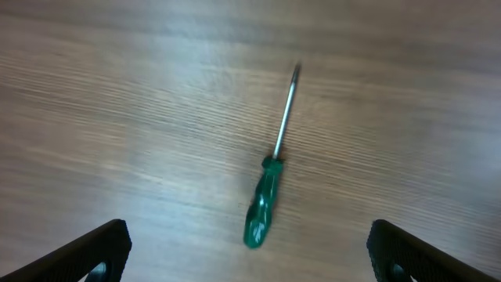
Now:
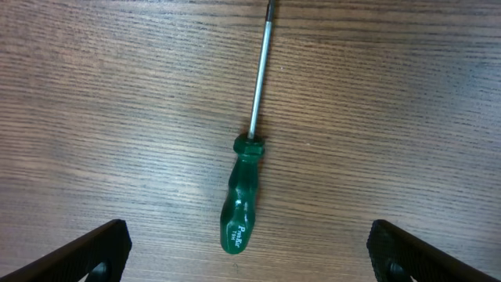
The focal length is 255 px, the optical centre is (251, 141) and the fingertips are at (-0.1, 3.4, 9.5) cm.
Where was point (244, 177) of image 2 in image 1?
[267, 185]
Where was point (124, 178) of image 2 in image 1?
[175, 183]
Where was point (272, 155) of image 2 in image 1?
[287, 173]
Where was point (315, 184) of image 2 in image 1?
[318, 199]
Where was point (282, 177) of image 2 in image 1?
[293, 191]
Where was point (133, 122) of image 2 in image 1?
[191, 141]
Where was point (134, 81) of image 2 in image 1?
[197, 113]
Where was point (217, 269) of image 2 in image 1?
[235, 265]
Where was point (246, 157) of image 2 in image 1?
[270, 171]
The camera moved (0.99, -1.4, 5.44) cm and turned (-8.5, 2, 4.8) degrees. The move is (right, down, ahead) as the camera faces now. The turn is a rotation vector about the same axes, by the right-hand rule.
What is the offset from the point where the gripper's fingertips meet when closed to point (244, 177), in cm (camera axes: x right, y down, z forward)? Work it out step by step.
Same point in image 1: (267, 185)
Lens distortion: small
Corrected for the turn = (267, 185) rotated by (8.5, -2, -4.8) degrees = (260, 146)
Shift in y = 146 - 177 = -31 px
Pixels from centre = 146 - 141 = 5 px
Depth = (focal length * move down - pixels from centre * move ahead) / shift = (255 * (-1.4) - 5 * 5.44) / (-31) = (-357 - 27.2) / (-31) = -384.2 / (-31) = 12.4 cm
Right of the camera = (x - centre x) * depth / focal length = (244 - 251) * 12.4 / 255 = -0.3 cm
Down from the camera = (y - centre y) * depth / focal length = (177 - 141) * 12.4 / 255 = 1.8 cm
From the fingertips = (right, down, depth) - fingertips = (-0.3, 1.8, 12.4) - (-0.1, 3.4, 9.5) = (-0.2, -1.6, 2.9) cm
Would closing now pinch that exact spot? no
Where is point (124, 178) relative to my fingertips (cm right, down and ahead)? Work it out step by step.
Same point in image 1: (175, 183)
Lens distortion: small
Corrected for the turn = (175, 183) rotated by (8.5, -2, -4.8) degrees = (169, 152)
Shift in x = 169 - 124 = 45 px
Pixels from centre = 169 - 251 = -82 px
Depth = (focal length * move right - pixels from centre * move ahead) / shift = (255 * 0.99 - (-82) * 5.44) / 45 = (252.45 - (-446.08)) / 45 = 698.53 / 45 = 15.5 cm
Right of the camera = (x - centre x) * depth / focal length = (124 - 251) * 15.5 / 255 = -7.7 cm
Down from the camera = (y - centre y) * depth / focal length = (178 - 141) * 15.5 / 255 = 2.2 cm
From the fingertips = (right, down, depth) - fingertips = (-7.7, 2.2, 15.5) - (-0.1, 3.4, 9.5) = (-7.6, -1.2, 6.0) cm
Would closing now pinch that exact spot? no
